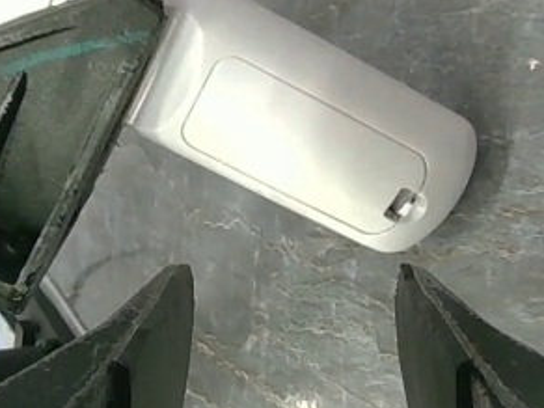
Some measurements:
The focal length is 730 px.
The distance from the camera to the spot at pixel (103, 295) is 0.434 m.
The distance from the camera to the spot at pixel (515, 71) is 0.188 m.
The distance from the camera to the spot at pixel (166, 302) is 0.124 m.
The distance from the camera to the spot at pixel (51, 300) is 0.515 m.
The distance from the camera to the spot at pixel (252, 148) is 0.183 m.
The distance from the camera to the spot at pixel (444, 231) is 0.209 m.
